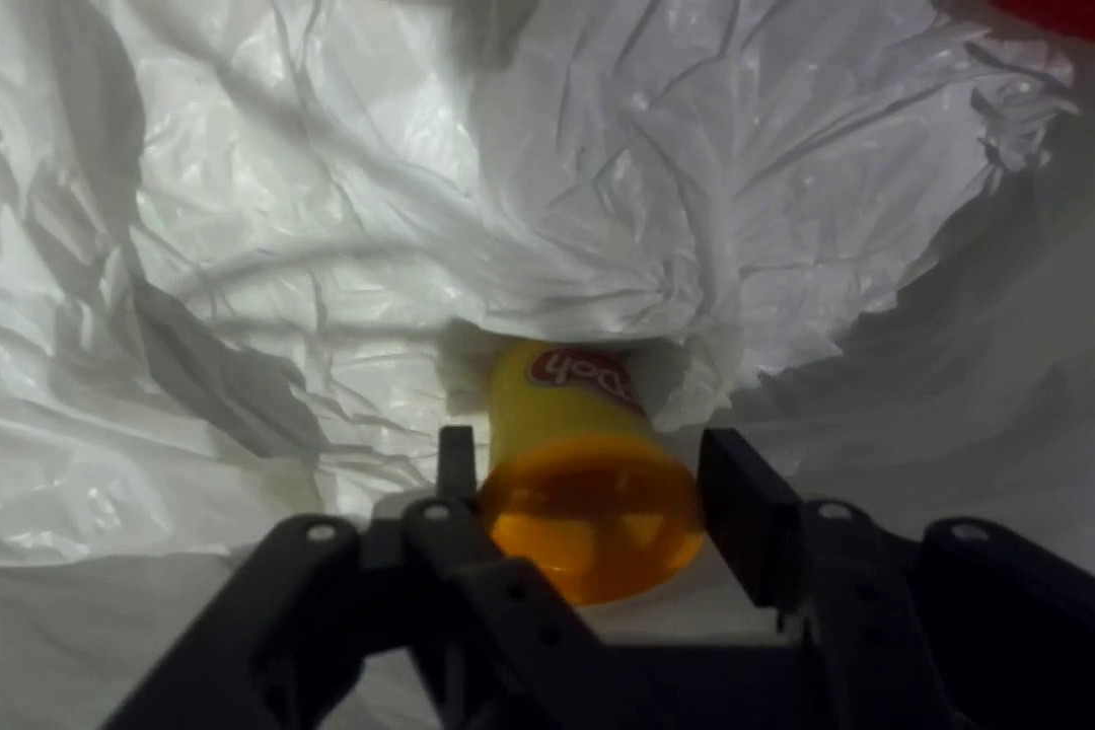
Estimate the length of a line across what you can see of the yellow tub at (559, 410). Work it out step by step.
True span ≈ 6.9 cm
Edge pixels: (497, 355), (645, 591)
Span in pixels = √((645 − 497)² + (591 − 355)²) = 279 px
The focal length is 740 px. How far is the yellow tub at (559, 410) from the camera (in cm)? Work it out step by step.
Depth = focal length × true span / span in pixels = 740 × 6.9 / 279 = 18.3 cm
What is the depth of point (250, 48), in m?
0.154
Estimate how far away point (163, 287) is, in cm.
18.9
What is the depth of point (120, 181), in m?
0.170
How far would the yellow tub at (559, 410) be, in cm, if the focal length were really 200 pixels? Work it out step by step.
Depth = focal length × true span / span in pixels = 200 × 6.9 / 279 = 4.9 cm
